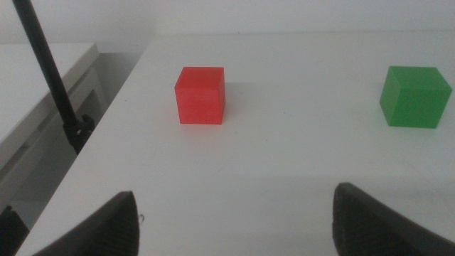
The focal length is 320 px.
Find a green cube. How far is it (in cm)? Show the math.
Position in the image: (416, 96)
Endpoints: (414, 127), (417, 67)
Span in the image = sqrt((417 - 414)**2 + (127 - 67)**2) = 60 px
Physical span ~ 6.7 cm
Distance = focal length * physical span / span in the image = 320 * 6.7 / 60 = 35.7 cm
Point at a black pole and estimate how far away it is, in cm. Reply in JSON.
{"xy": [50, 79], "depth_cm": 42.9}
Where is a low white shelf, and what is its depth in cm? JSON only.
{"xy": [21, 78], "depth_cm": 49.7}
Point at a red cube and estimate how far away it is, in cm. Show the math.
Position in the image: (200, 94)
Endpoints: (199, 67), (199, 124)
Span in the image = 124 - 67 = 57 px
Physical span ~ 6.8 cm
Distance = focal length * physical span / span in the image = 320 * 6.8 / 57 = 38.2 cm
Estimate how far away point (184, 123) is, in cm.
38.5
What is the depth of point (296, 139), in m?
0.350
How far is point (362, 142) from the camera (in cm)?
34.1
